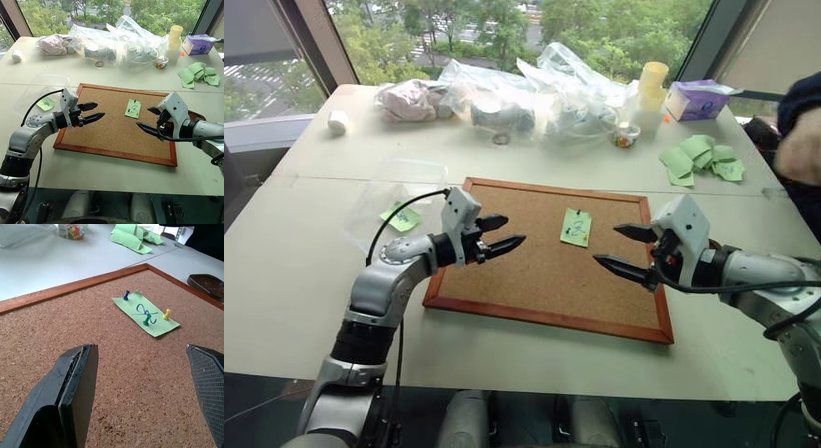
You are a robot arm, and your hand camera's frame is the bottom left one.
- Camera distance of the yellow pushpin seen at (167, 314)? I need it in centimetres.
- 23.6 centimetres
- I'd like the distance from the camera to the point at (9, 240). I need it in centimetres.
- 30.3 centimetres
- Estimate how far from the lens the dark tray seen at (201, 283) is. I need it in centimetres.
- 32.9 centimetres
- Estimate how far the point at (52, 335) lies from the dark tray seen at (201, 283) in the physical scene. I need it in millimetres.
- 285 millimetres
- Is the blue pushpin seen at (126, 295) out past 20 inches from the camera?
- no
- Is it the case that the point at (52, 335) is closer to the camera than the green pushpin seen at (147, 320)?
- yes
